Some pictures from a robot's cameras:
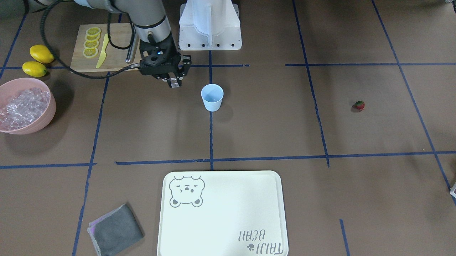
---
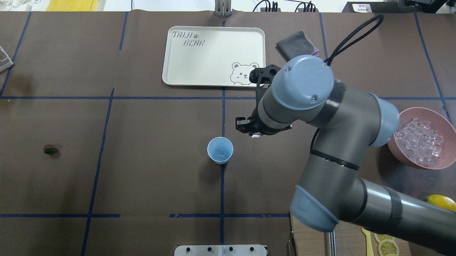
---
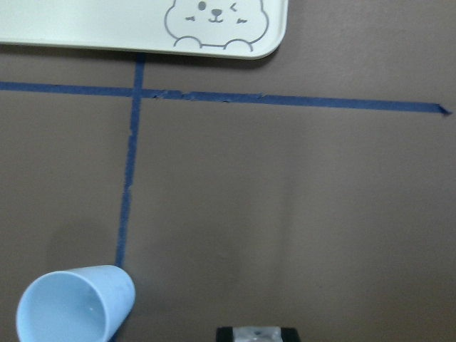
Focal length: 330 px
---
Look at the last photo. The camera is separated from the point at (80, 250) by 0.344 m.
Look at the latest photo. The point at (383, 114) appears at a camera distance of 0.326 m.
